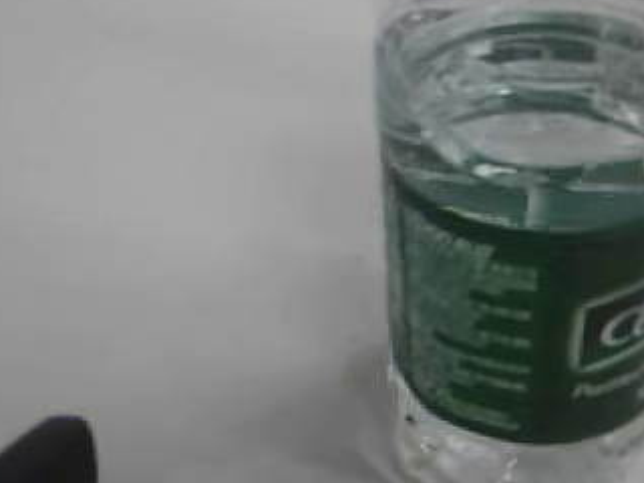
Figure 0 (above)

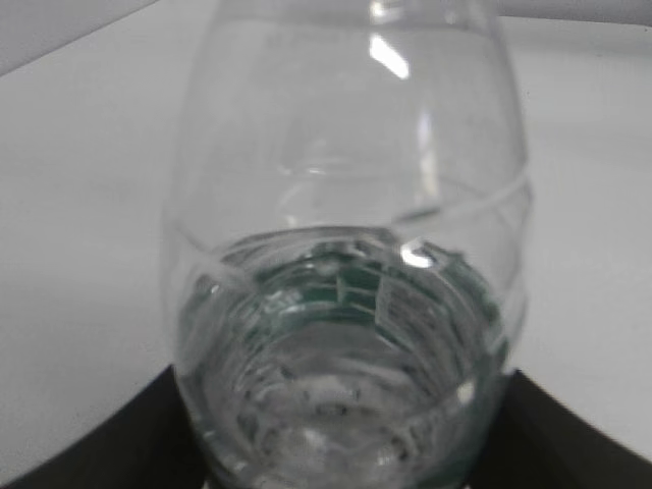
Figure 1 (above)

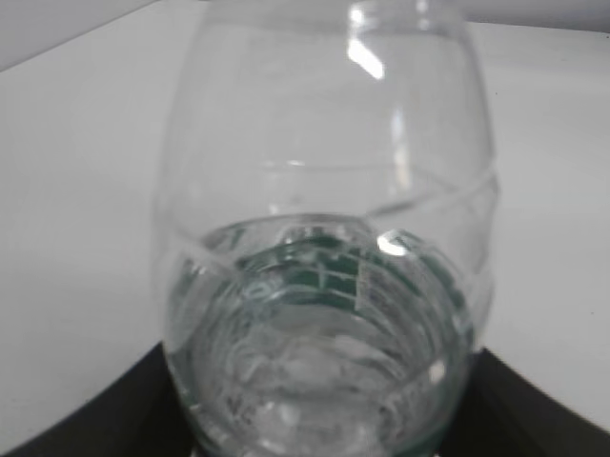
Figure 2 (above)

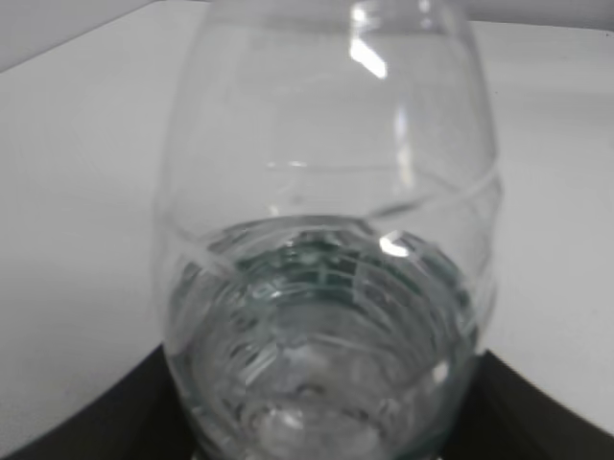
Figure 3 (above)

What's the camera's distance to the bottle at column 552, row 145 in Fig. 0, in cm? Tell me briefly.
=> That's 15.0 centimetres.
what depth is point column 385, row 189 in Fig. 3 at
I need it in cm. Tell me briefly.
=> 27.9 centimetres.
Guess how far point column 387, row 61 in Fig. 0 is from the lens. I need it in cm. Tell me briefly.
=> 15.9 centimetres.
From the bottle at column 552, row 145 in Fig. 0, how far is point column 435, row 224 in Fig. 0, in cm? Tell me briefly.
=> Roughly 2.3 centimetres in a straight line.
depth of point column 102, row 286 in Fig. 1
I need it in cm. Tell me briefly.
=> About 22.2 centimetres.
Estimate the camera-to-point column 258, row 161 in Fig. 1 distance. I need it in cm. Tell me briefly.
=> 31.0 centimetres or so.
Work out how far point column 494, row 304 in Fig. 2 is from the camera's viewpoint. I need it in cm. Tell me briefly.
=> I'd estimate 20.8 centimetres.
